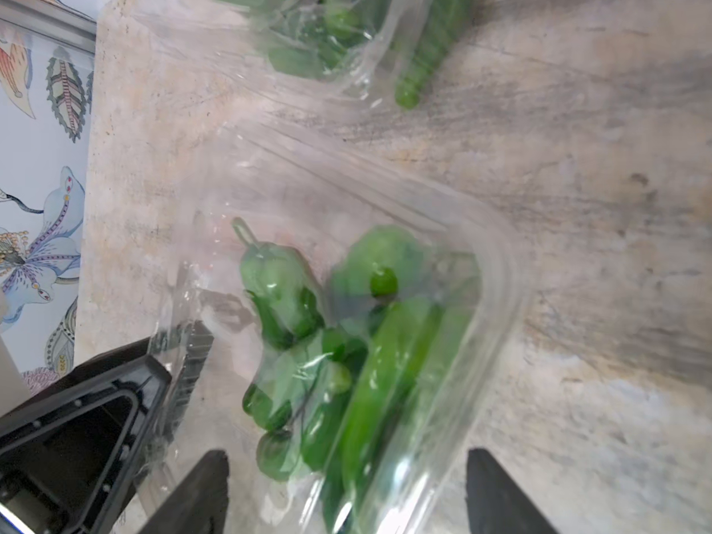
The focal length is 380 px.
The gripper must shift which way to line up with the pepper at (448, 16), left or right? It's right for the pepper at (448, 16).
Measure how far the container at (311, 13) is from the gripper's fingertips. Estimated at 12.9 cm.
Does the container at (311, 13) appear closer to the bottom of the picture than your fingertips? No.
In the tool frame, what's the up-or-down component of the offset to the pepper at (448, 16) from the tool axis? Offset is 10.0 cm up.
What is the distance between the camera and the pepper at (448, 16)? 14.1 cm.
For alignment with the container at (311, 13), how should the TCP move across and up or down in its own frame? The gripper should go 1.2 cm left and 9.9 cm up.
